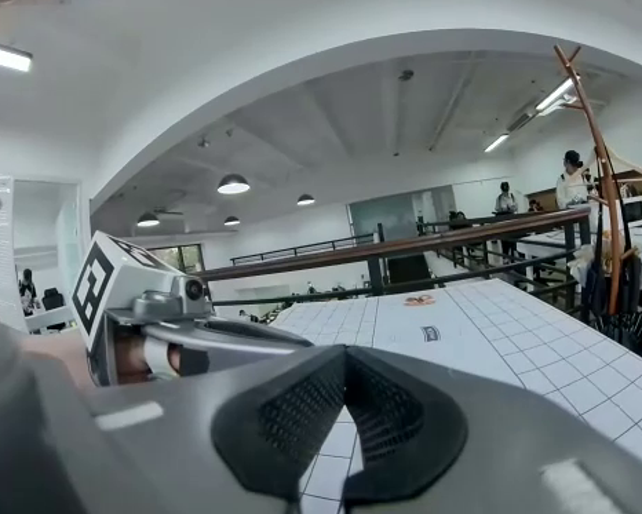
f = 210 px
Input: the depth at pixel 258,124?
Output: 351.0 cm.
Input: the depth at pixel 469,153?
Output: 421.0 cm.
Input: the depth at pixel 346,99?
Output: 309.3 cm.
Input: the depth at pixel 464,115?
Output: 326.7 cm.
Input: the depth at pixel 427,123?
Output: 383.1 cm.
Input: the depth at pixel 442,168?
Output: 446.8 cm.
